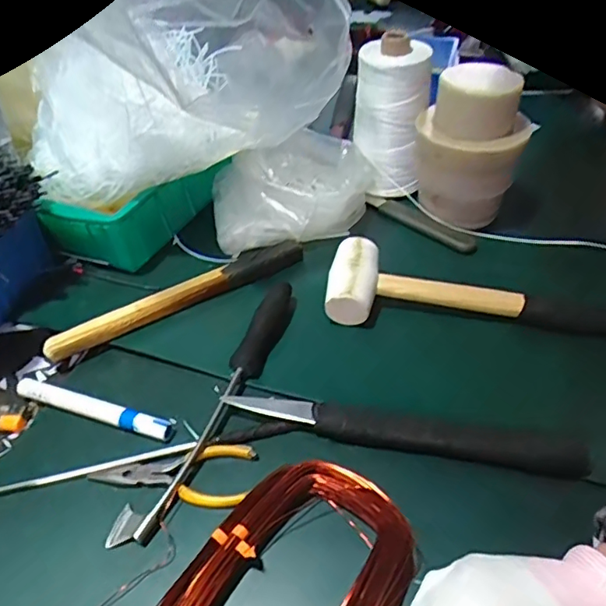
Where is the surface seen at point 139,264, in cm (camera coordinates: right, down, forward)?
(-17.6, -4.1, 58.4)

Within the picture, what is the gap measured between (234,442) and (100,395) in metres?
0.132

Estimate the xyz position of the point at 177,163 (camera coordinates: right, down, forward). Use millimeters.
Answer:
(-124, -138, 541)

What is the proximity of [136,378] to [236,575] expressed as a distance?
0.655ft

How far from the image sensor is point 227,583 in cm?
33.9

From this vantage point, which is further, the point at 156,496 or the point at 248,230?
the point at 248,230

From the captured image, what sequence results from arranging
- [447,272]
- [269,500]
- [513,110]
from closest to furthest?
[269,500], [513,110], [447,272]

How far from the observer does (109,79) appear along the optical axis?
49.3 cm

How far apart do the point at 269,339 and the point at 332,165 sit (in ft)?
0.825

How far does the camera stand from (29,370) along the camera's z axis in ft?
1.633

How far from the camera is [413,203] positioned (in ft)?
2.018

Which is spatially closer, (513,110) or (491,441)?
(491,441)

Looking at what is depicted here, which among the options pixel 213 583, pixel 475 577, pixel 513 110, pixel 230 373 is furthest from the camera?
pixel 513 110

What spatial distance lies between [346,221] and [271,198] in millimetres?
83

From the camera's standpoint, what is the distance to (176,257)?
0.604m

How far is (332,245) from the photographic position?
58.5 centimetres

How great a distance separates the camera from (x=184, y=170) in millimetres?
553

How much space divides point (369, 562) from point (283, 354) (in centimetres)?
20.7

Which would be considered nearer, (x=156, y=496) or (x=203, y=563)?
(x=203, y=563)

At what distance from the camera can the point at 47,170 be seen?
0.557m

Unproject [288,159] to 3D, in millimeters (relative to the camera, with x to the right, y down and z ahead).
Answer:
(-17, -168, 635)

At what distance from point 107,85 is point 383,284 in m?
0.312

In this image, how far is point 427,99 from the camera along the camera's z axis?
1.947 ft
